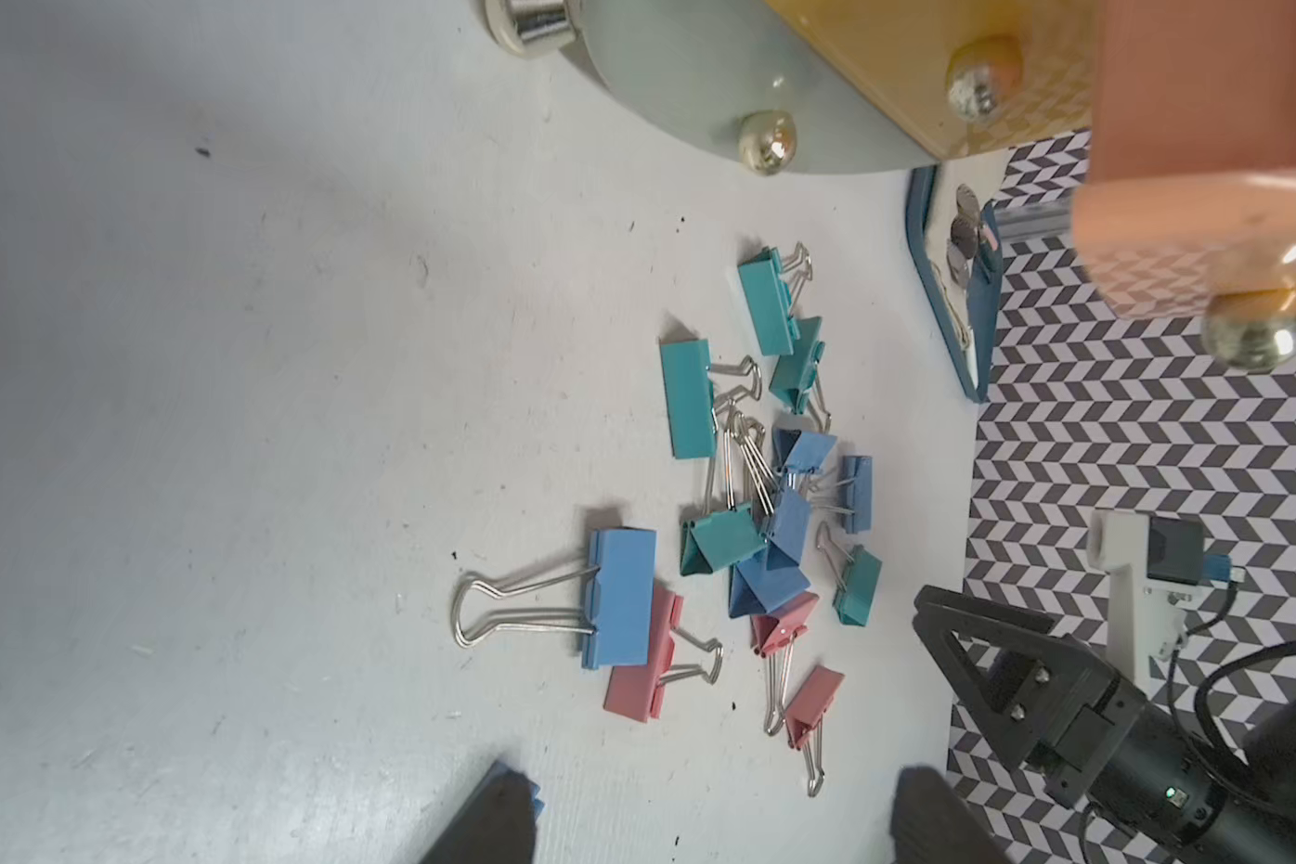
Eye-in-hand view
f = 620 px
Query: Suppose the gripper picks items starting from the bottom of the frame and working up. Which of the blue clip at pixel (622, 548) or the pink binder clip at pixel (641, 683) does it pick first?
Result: the pink binder clip
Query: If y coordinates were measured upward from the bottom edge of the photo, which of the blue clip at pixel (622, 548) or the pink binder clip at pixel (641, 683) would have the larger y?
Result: the blue clip
